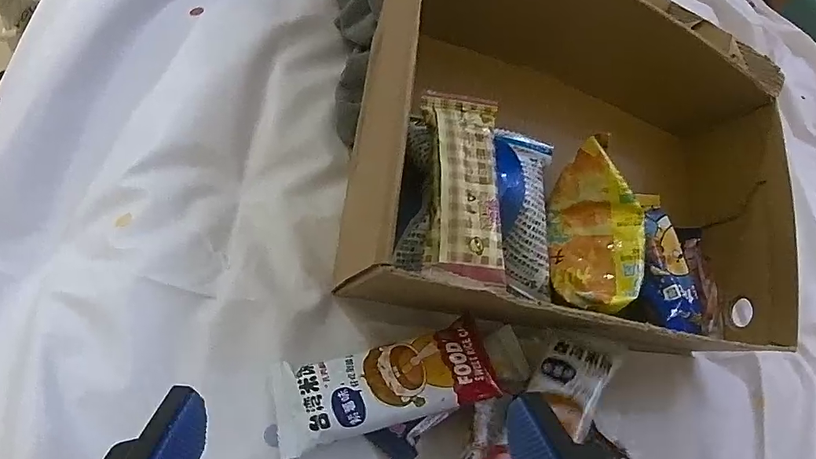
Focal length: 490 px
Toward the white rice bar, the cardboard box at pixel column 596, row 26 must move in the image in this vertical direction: down.
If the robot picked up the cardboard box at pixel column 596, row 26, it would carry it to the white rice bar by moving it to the left in the frame.
